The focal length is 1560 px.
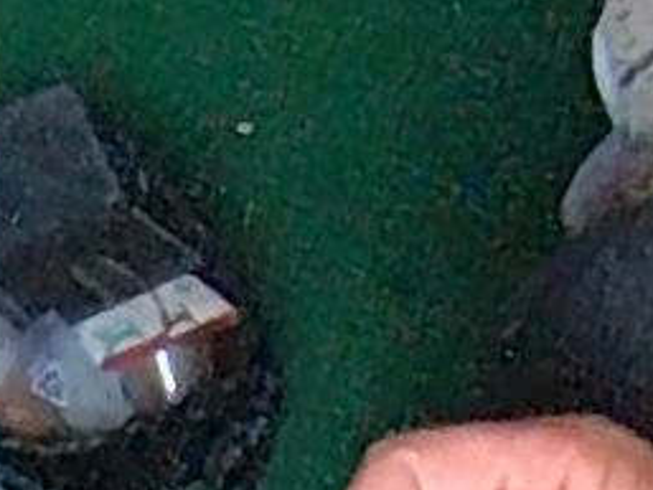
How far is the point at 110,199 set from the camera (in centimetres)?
97.2

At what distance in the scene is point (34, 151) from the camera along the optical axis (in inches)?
37.68

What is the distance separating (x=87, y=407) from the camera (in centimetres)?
85.6

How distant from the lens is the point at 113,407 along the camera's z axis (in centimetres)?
85.6

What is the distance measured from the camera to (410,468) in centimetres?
35.4

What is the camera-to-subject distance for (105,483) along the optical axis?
0.859 m

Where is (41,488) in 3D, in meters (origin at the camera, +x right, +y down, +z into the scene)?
(-0.154, 0.132, 0.845)

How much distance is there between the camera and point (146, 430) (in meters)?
0.875

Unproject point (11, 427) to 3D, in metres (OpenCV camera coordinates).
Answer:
(-0.173, 0.100, 0.855)

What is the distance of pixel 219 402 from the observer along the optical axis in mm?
901

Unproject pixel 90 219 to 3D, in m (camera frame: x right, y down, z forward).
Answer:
(-0.147, -0.016, 0.967)

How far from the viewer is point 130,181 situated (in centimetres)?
97.7
